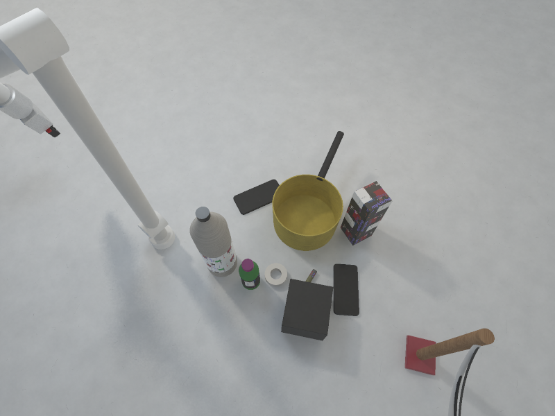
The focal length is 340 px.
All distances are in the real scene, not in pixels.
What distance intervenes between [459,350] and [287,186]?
23.47 inches

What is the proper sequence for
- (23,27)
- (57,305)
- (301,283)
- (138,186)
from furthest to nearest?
(57,305), (301,283), (138,186), (23,27)

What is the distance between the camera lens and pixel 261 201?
3.585ft

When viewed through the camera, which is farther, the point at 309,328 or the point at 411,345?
the point at 411,345

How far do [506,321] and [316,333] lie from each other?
53.4 cm

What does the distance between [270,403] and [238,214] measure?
1.733 feet

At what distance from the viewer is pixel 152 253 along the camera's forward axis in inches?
39.97

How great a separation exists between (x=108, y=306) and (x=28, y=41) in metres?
0.73

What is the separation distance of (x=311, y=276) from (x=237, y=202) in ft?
1.09

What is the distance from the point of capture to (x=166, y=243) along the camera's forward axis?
39.35 inches

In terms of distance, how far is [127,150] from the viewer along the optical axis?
3.929 feet

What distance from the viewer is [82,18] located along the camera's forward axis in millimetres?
1559

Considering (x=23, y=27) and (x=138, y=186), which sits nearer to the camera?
(x=23, y=27)

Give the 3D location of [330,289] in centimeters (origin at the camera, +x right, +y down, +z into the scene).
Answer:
(13.4, 20.6, 86.6)

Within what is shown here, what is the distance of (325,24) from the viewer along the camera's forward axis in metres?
1.54

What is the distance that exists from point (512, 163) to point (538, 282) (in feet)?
1.39

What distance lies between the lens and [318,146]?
3.971 feet

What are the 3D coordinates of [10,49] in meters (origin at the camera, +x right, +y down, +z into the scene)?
(-0.308, -0.183, 0.396)

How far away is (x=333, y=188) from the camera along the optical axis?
100.2 cm

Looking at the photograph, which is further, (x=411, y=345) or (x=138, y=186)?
(x=411, y=345)

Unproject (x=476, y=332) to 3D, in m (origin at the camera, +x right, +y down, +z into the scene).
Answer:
(0.357, 0.223, 0.616)

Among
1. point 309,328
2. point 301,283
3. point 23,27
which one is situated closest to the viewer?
point 23,27

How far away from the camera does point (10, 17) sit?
1559 mm
